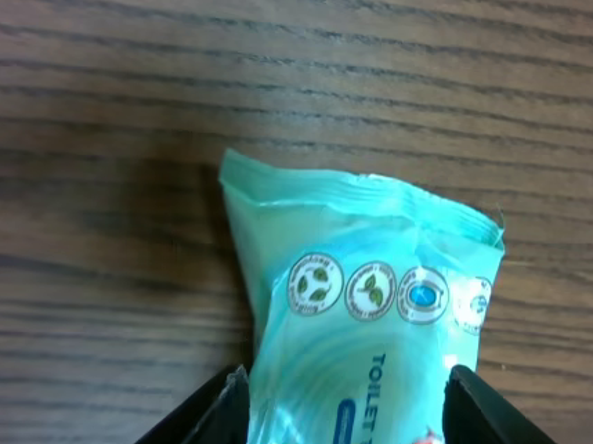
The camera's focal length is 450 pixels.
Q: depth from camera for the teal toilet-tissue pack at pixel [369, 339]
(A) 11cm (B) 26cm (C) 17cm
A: (A) 11cm
